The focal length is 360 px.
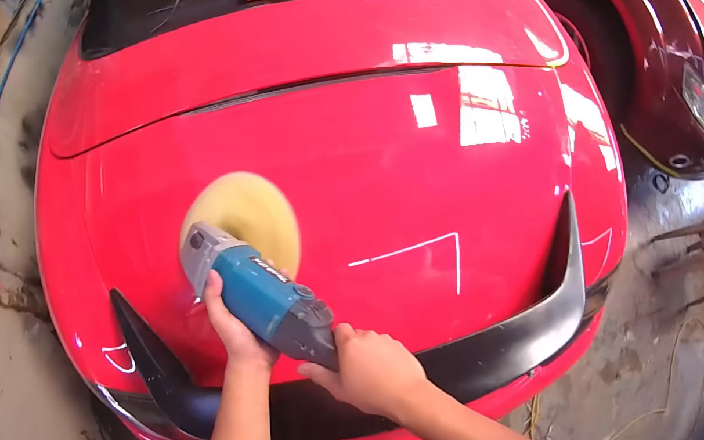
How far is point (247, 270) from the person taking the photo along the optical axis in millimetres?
435

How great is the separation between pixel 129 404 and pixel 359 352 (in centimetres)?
68.1

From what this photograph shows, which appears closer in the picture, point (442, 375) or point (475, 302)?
point (442, 375)

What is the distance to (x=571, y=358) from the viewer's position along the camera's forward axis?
790 mm

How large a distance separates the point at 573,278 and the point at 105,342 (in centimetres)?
105.0

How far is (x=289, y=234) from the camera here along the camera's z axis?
54.4 centimetres

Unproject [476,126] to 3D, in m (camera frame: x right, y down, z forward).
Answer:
(0.562, -0.445, 1.538)

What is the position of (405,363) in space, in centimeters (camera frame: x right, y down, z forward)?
(5.9, 15.8, 37.1)

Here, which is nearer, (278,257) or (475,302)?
(278,257)

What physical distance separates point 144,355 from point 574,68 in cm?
120.3

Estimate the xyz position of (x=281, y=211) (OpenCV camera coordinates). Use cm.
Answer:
(-10.8, -1.4, 54.4)

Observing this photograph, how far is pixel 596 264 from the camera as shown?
0.775 metres

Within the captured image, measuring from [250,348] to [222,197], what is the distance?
9.94 inches

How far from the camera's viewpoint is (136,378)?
0.679 m

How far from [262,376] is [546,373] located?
737 mm

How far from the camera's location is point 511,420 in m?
1.192

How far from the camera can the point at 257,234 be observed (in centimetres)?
53.8

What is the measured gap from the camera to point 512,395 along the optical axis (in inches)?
29.69

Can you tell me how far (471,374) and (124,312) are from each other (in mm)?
648

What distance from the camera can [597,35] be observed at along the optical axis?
3.443ft
